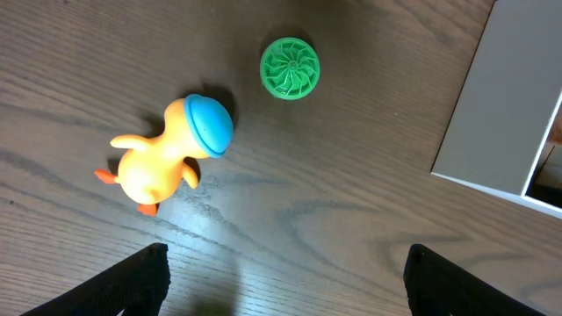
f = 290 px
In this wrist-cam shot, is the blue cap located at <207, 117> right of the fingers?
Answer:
no
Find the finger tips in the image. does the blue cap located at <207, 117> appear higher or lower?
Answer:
In the image, the blue cap located at <207, 117> appears higher than the finger tips.
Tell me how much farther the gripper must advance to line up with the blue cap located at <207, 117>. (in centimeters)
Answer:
Still 13.7 centimeters.
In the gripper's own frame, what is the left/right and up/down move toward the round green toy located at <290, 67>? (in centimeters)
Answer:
Move the gripper 0.7 centimeters to the right and 3.6 centimeters up.
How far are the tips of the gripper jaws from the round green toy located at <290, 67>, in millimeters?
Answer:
approx 181 millimeters
